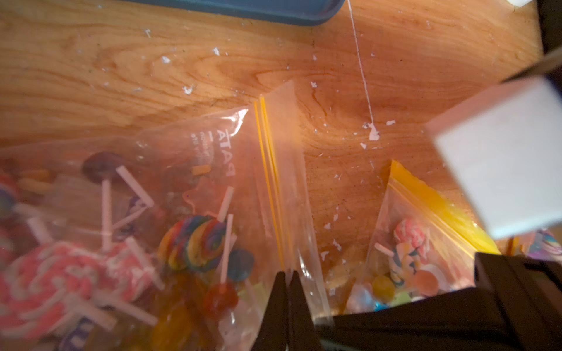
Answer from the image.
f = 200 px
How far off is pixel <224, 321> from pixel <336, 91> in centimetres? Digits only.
14.9
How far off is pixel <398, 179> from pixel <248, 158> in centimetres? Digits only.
11.5
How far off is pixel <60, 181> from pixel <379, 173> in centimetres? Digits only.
18.2
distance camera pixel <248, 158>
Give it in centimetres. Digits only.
11.5
